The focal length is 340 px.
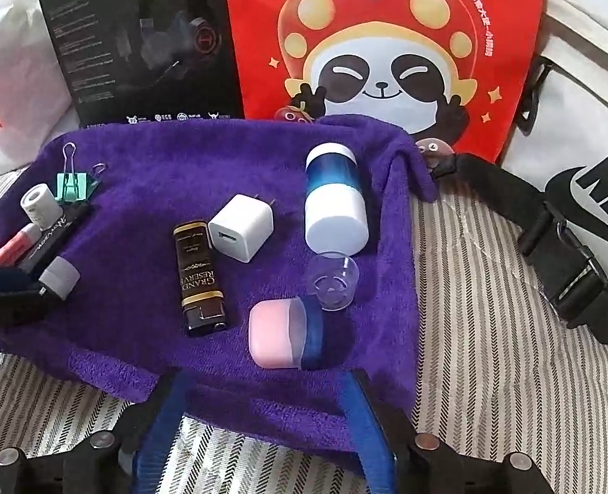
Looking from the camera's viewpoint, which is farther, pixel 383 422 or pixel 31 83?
pixel 31 83

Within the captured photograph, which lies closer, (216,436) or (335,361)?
(216,436)

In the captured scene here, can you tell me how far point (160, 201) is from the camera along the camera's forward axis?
236mm

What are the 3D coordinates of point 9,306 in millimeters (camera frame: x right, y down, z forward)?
(-148, 25, 119)

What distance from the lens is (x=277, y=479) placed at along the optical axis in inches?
4.76

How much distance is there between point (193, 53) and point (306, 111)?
0.12 meters

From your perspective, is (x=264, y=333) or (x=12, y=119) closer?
(x=264, y=333)

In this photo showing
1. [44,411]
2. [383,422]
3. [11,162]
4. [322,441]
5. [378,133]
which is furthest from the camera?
[11,162]

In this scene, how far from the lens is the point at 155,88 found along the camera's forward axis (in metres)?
0.28

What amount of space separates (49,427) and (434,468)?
0.620 feet

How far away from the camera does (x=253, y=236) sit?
0.19m

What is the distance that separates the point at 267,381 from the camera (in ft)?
0.49

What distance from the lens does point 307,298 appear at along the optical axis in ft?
0.53

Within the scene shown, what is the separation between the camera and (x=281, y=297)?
18.1 cm

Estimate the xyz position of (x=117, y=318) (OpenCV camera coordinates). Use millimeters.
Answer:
(-108, 40, 170)

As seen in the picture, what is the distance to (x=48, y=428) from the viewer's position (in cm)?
12.5

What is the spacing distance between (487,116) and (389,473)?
10.28 inches

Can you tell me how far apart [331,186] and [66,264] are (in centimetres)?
17.1

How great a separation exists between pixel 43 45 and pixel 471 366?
1.556 ft

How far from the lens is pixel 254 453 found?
12.9 centimetres

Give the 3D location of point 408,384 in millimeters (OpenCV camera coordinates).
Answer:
(42, 51, 117)

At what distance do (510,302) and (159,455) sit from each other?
0.21 m

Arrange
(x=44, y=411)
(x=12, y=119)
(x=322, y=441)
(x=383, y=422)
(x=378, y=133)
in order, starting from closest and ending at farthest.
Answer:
1. (x=383, y=422)
2. (x=322, y=441)
3. (x=44, y=411)
4. (x=378, y=133)
5. (x=12, y=119)
